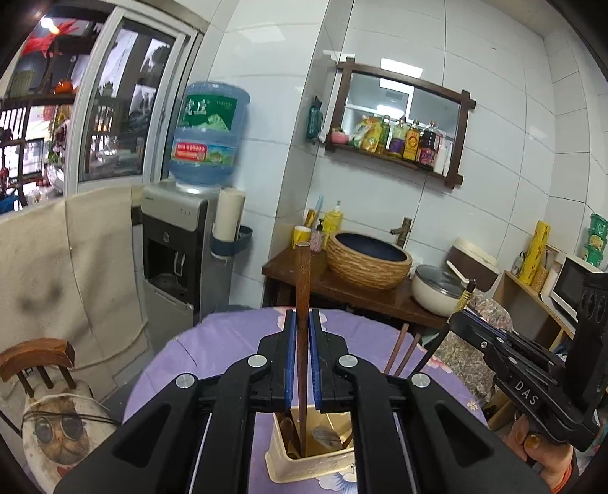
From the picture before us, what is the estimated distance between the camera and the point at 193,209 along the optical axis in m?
0.689

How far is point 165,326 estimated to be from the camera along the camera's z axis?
0.896 meters

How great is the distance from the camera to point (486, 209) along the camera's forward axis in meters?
1.014

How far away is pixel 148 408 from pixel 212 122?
823mm

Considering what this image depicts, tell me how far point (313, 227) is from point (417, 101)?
0.924m

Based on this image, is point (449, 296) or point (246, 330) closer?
point (246, 330)

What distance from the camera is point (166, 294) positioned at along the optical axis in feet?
2.756

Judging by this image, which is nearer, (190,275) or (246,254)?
(190,275)

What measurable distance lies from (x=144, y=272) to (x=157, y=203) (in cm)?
34.2

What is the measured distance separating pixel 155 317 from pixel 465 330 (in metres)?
1.151

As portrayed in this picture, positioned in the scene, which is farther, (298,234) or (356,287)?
(298,234)

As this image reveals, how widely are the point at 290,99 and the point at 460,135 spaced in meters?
0.883

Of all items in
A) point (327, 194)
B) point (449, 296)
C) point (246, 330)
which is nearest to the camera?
point (246, 330)

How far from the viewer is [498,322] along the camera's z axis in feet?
2.286

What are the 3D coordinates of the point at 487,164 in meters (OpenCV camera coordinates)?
(1.018, -0.470, 0.948)

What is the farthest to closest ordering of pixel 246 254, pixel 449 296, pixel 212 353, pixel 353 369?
pixel 246 254
pixel 449 296
pixel 212 353
pixel 353 369

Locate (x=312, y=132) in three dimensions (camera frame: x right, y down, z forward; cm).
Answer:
(3.5, -48.5, 91.4)

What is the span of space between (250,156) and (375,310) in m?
0.787

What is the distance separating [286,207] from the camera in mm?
1020

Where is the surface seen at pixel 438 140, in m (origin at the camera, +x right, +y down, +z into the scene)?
(0.660, -0.533, 0.933)

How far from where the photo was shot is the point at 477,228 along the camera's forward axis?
1.057 m

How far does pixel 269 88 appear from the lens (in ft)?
2.607

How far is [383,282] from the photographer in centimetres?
87.2
